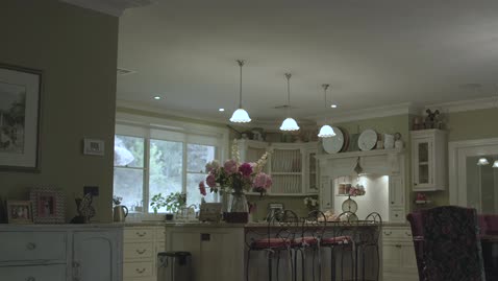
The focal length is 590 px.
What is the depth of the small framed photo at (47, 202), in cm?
426.6
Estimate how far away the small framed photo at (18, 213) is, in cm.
403.9
